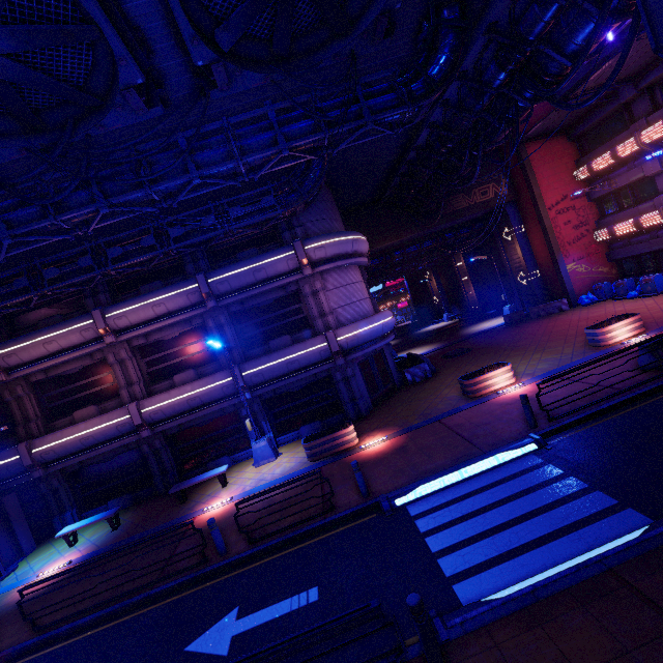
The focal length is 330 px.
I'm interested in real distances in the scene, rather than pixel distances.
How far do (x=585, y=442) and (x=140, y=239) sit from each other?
16.6 m

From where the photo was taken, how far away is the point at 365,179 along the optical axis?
67.5 feet

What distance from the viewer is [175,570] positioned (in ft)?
31.0

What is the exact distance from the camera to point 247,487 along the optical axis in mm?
13414

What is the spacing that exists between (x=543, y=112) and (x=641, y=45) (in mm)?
8452

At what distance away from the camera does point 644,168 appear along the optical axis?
20359mm

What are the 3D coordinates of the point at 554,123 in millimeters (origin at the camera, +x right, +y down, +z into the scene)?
(15310, -14245, 22734)

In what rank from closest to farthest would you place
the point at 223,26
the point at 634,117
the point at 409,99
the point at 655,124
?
the point at 223,26 → the point at 409,99 → the point at 655,124 → the point at 634,117

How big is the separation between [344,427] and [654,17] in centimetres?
1397

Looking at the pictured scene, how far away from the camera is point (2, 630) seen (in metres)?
9.59

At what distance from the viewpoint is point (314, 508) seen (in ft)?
33.1

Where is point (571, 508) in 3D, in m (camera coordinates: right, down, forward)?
(4.99, 3.68, 6.90)

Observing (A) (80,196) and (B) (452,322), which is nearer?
(A) (80,196)

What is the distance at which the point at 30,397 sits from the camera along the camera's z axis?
15930 mm

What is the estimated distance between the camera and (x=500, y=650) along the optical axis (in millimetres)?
4668

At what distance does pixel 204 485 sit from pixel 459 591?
41.8 ft

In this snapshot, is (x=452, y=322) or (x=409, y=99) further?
(x=452, y=322)

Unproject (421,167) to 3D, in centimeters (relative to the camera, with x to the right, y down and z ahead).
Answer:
(517, -947, 1911)

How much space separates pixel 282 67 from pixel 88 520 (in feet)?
59.4

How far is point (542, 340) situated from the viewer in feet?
62.4

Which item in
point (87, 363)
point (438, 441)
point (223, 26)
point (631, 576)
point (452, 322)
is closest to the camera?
point (631, 576)

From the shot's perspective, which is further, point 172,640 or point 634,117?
point 634,117

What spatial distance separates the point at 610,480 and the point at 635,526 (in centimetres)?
145
